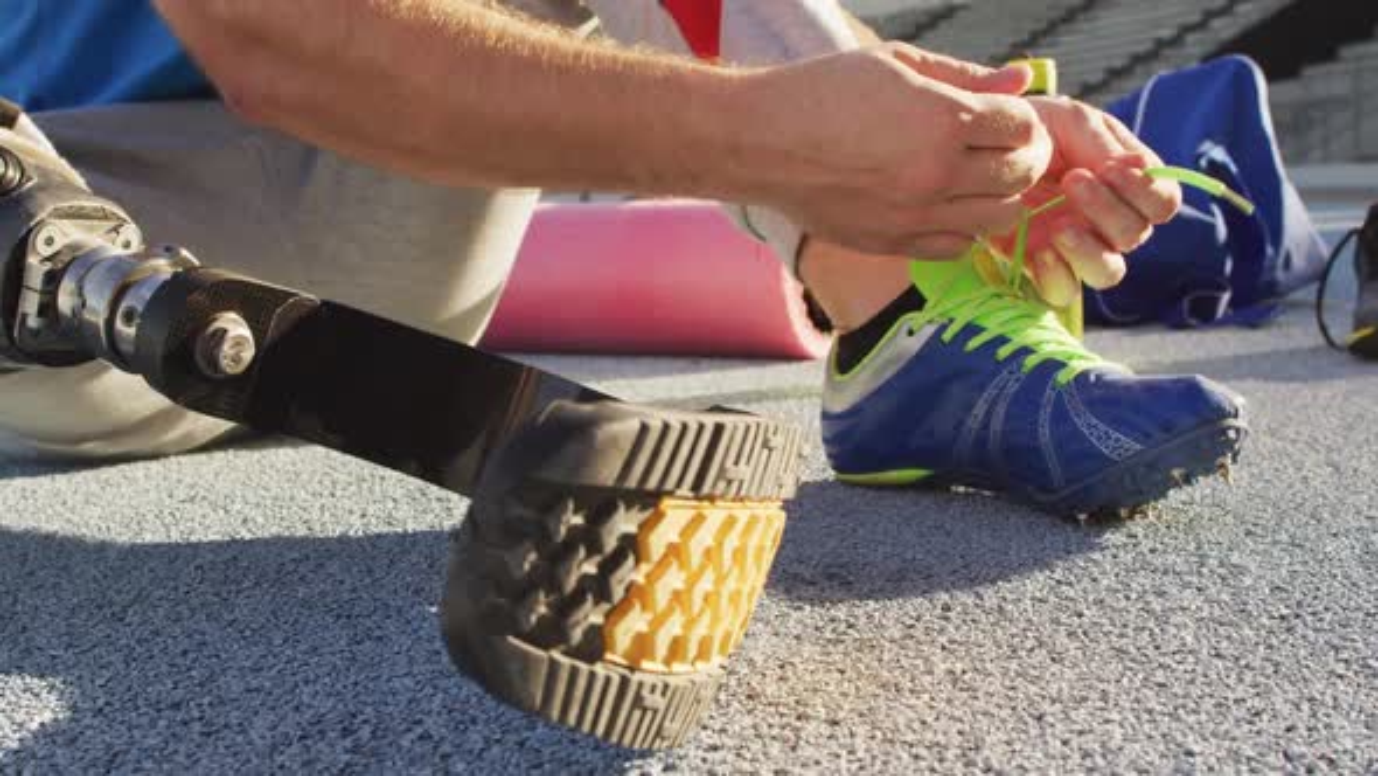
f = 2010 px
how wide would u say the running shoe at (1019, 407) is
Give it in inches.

About 4.4 inches, judging by the image.

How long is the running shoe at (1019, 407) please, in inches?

About 9.6 inches, I think.

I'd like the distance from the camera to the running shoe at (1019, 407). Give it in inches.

45.3 inches from the camera.

